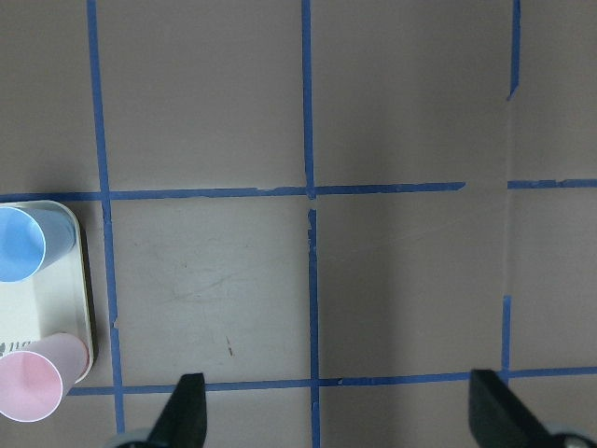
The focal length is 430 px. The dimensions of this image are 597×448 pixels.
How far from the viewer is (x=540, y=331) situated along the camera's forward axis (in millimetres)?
544

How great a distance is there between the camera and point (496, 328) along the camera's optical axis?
54.1 cm

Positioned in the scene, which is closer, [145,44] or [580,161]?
[145,44]

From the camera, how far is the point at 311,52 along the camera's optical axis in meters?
0.495

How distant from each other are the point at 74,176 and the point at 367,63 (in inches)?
14.32

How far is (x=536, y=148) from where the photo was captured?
1.699 ft

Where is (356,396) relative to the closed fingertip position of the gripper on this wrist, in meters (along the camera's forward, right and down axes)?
(0.384, 0.057, 0.157)

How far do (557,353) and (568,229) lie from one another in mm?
159

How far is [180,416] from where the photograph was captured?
11.8 cm

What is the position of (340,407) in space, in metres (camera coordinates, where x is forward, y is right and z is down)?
(0.545, 0.049, 0.229)

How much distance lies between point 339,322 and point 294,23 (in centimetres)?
35.5

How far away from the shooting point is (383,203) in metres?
0.518

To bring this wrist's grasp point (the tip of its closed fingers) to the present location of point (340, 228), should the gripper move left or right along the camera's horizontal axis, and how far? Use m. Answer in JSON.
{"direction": "right", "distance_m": 0.034}

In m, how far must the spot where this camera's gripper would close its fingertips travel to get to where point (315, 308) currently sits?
0.372

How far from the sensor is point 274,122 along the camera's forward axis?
1.649ft

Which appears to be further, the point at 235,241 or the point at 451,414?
the point at 451,414

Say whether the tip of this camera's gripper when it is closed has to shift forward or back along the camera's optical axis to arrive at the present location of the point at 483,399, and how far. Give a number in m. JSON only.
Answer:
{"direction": "back", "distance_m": 0.027}

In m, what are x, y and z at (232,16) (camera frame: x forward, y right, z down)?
(0.488, -0.077, -0.236)

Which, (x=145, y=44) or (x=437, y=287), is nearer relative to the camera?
(x=145, y=44)

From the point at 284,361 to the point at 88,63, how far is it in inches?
16.46

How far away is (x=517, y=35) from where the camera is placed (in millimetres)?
502

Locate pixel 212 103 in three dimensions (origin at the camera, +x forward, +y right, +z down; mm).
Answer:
(498, -102, -141)

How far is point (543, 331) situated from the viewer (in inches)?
21.42

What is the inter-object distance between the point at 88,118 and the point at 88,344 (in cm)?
26.8

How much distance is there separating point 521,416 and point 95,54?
1.742 ft
